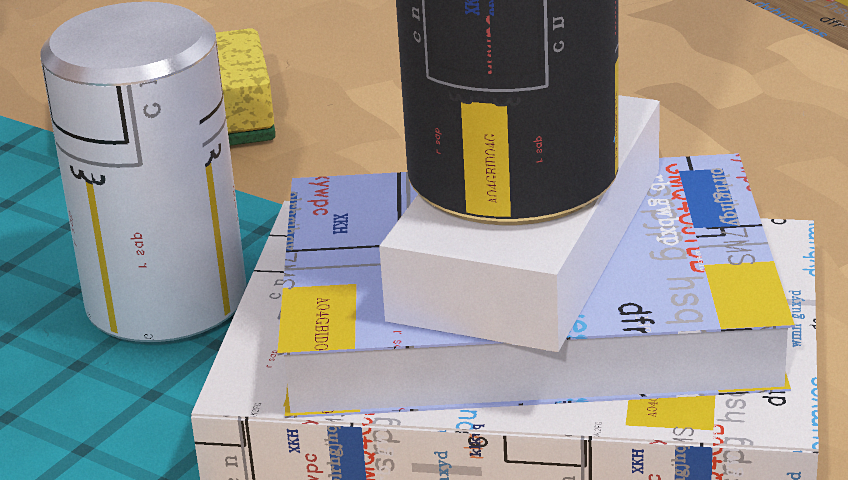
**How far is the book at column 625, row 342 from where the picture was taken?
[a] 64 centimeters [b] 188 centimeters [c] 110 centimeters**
a

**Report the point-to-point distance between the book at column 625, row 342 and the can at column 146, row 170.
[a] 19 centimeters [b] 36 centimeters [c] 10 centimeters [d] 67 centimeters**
a

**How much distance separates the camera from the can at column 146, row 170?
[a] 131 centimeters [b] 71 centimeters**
b

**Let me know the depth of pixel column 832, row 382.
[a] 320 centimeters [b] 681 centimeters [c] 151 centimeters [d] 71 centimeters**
d

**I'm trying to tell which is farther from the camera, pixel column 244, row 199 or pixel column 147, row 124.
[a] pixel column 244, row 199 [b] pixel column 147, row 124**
a

